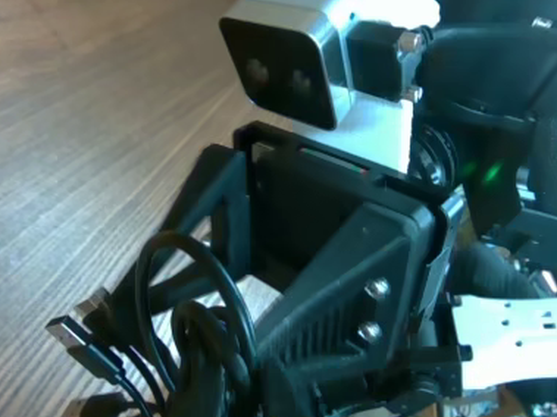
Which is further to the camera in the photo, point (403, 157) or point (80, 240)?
point (80, 240)

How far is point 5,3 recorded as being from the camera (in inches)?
14.43

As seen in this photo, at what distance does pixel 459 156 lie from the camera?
0.219 m

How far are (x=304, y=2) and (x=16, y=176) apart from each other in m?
0.259

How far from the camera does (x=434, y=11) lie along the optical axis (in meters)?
0.196

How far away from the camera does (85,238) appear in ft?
1.128

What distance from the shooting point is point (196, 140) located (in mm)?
507

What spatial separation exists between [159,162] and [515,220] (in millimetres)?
315

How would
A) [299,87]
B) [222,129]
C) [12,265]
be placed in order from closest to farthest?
[299,87], [12,265], [222,129]

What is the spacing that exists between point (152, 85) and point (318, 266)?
391mm

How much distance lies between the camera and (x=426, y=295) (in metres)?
0.181

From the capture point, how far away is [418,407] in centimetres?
40.3

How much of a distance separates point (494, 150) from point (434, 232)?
0.082m

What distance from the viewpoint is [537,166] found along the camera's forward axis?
8.58 inches

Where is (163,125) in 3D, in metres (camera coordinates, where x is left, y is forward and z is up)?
(0.115, 0.472, 0.083)

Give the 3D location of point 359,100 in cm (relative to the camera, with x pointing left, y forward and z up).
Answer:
(-2.8, 17.0, 3.8)

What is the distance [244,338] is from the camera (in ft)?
0.319

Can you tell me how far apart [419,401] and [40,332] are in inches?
11.53

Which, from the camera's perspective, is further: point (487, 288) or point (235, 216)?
point (487, 288)

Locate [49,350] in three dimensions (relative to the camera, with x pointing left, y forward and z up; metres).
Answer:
(0.144, 0.289, -0.089)

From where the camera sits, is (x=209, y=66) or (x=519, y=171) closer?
(x=519, y=171)

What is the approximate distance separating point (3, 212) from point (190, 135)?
9.24 inches

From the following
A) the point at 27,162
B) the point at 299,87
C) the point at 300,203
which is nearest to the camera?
the point at 299,87
